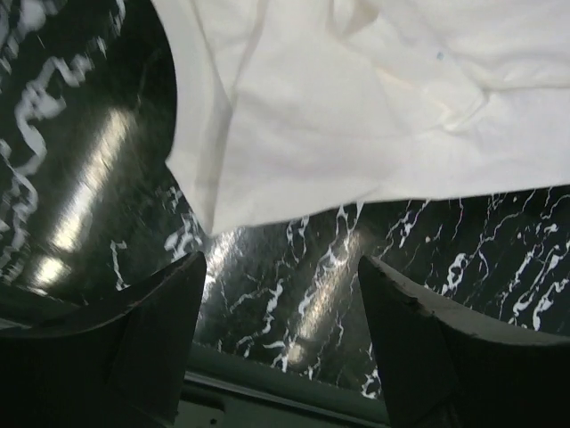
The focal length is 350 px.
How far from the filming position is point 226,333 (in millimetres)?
338

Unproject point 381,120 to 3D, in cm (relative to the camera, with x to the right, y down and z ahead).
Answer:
(9.0, -9.1, 32.7)

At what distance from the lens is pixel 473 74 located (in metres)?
0.34

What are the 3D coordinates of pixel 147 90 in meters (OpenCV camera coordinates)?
(-0.109, -0.099, 0.270)

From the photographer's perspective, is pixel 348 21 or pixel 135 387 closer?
pixel 135 387

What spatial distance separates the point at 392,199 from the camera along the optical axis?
0.35 metres

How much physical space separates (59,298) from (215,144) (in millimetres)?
183

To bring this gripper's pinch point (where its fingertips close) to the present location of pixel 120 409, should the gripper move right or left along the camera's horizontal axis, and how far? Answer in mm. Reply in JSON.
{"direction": "left", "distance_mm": 35}

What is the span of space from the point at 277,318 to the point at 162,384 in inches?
10.09

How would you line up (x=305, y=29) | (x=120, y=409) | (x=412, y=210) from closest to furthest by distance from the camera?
(x=120, y=409) < (x=305, y=29) < (x=412, y=210)

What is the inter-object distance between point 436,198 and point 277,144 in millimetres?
183

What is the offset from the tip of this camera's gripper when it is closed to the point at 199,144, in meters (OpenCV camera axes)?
(-0.070, -0.079, 0.137)

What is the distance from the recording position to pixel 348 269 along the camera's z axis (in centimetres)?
36.1

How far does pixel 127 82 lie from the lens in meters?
0.27

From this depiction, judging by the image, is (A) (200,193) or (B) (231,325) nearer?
(A) (200,193)

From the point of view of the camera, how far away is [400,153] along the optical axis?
13.35 inches

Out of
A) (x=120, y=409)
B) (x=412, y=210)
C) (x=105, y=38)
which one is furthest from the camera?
(x=412, y=210)

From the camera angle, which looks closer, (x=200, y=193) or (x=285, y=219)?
(x=200, y=193)

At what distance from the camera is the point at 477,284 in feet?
1.38

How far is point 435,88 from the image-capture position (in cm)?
33.2

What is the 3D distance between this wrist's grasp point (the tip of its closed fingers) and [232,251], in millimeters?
177

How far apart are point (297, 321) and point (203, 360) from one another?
0.327 ft

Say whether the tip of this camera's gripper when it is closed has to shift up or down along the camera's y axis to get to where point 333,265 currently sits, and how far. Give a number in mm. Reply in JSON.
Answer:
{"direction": "down", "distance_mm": 30}

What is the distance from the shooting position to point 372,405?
418 mm

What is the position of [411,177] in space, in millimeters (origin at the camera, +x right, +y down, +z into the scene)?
(126, -39, 348)

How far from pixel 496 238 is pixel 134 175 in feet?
1.32

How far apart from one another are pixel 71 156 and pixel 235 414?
0.963 feet
